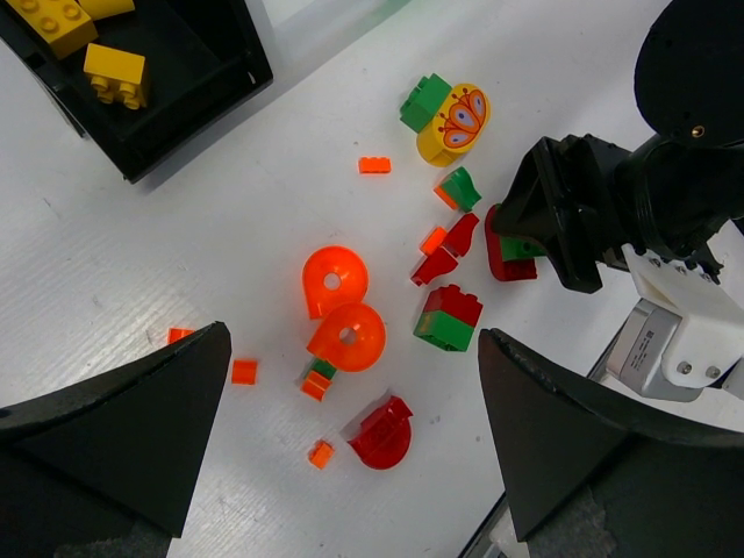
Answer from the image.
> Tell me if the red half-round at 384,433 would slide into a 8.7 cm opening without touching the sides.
Yes
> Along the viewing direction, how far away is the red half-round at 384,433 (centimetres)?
Close to 31.9 cm.
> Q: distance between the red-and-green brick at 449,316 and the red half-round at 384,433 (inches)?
roughly 3.7 in
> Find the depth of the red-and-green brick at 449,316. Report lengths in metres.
Around 0.331 m.
